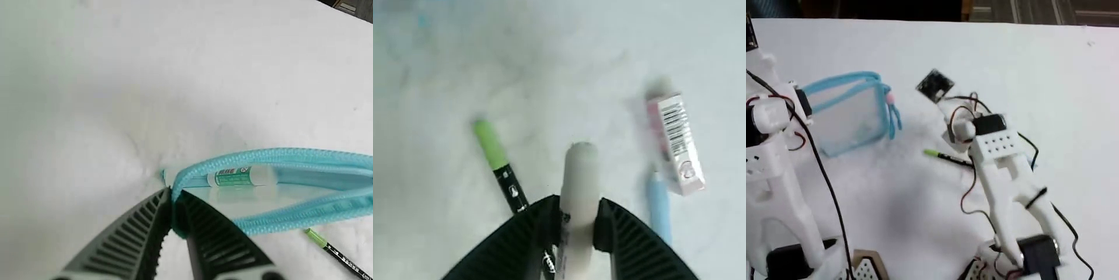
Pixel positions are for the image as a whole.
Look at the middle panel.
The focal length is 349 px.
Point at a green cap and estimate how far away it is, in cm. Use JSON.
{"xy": [496, 161], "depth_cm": 18.6}
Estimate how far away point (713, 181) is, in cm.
21.9
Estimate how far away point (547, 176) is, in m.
0.197
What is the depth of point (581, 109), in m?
0.196
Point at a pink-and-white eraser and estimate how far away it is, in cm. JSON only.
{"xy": [678, 141], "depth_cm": 20.0}
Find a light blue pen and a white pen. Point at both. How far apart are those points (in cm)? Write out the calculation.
Light blue pen: pixel (659, 208), depth ≈ 20.8 cm
White pen: pixel (579, 181), depth ≈ 12.4 cm
Offset across the image ≈ 5.0 cm
Depth offset = 20.8 - 12.4 = 8.4 cm
Distance = √(offset across the image² + depth offset²) = √(5.0² + 8.4²) = 9.8 cm
